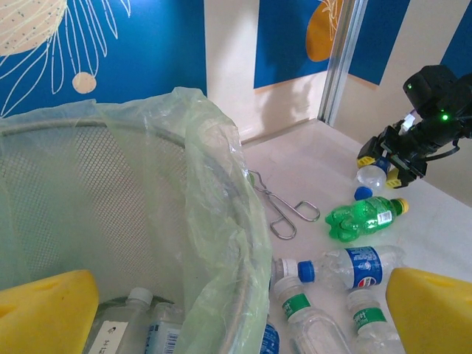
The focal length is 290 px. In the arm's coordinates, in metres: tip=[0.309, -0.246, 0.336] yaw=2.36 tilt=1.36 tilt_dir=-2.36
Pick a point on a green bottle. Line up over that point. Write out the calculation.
Green bottle: pixel (369, 215)
Where the gripper would land: (236, 345)
Gap right in the image ≈ 0.228 m
Gap up in the image ≈ 0.288 m
Image right, in the arm's axes = (cos(yaw), sin(yaw)) = (cos(2.36), sin(2.36)) = (-0.710, 0.704)
Image up, in the arm's axes = (-sin(yaw), cos(yaw)) = (-0.704, -0.710)
Move = gap right × image right + gap up × image up = 0.228 × (-0.710, 0.704) + 0.288 × (-0.704, -0.710) = (-0.365, -0.044) m
New position = tip + move = (0.309, -0.246) + (-0.365, -0.044) = (-0.056, -0.290) m
Distance to move = √((-0.365)² + (-0.044)²) = 0.368 m
Lined up to begin with (within 0.02 m)? 0.368 ≥ 0.02, so no
